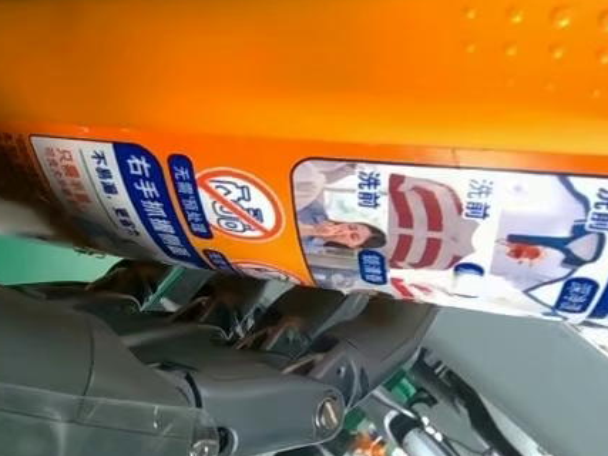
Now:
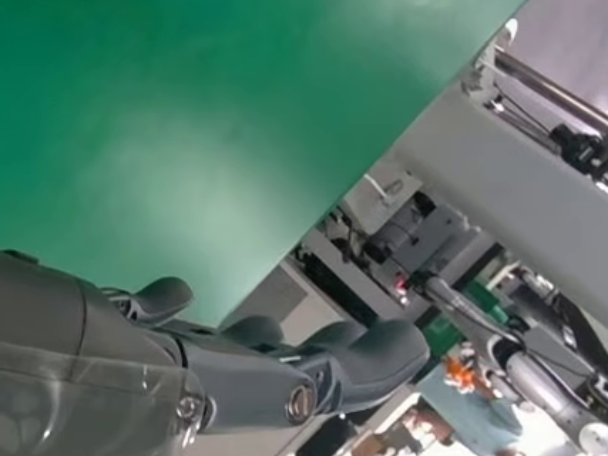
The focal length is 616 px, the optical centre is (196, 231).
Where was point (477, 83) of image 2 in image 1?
hidden
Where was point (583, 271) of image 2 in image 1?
[469, 346]
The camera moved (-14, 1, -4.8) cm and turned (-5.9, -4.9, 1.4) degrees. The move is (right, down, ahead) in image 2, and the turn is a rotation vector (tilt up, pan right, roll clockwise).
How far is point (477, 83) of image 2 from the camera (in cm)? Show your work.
Match in image 1: hidden, so can't triangulate
Estimated depth ~ 150.4 cm
